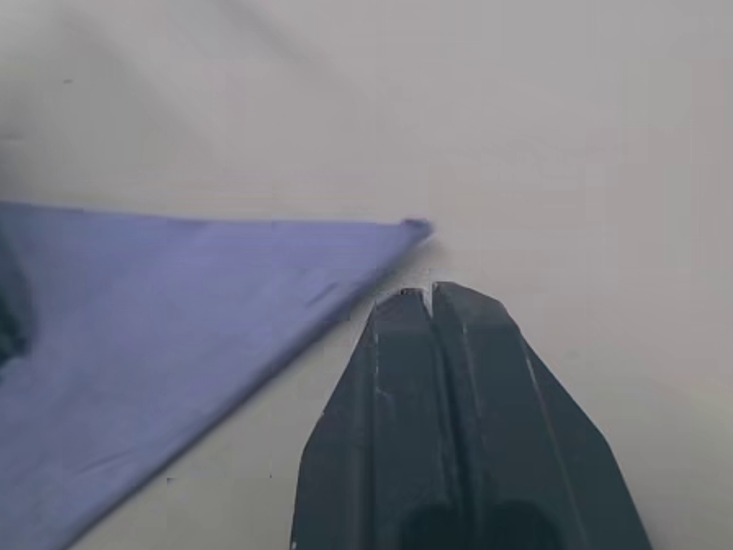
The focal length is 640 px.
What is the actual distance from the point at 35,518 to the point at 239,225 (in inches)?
2.08

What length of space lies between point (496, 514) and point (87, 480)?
0.199 ft

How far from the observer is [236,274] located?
106 mm

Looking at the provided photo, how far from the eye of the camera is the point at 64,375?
100 mm

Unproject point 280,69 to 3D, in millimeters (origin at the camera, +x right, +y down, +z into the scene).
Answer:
(-20, -47, 145)

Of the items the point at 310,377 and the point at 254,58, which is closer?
the point at 310,377

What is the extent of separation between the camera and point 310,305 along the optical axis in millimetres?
102

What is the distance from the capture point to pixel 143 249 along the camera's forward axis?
0.110m

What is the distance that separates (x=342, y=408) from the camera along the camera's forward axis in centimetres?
7.0

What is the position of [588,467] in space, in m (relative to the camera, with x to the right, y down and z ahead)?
(0.022, 0.019, 0.063)

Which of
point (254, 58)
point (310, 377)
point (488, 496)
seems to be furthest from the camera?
point (254, 58)

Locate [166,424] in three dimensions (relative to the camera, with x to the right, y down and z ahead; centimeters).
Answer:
(-2.9, 2.2, 9.5)

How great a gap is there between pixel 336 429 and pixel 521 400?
0.064 feet

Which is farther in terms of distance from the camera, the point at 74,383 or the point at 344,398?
the point at 74,383

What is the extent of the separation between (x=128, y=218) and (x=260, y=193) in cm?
2.4

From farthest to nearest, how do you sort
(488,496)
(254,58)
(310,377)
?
(254,58) → (310,377) → (488,496)

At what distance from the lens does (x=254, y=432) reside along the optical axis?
9.5 centimetres

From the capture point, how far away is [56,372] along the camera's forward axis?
10.0 centimetres

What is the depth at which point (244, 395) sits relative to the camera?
97mm

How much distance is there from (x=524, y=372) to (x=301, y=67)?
3.94 inches

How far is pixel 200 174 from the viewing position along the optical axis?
12.7 centimetres

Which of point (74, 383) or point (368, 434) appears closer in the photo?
point (368, 434)

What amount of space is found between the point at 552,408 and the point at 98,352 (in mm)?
70
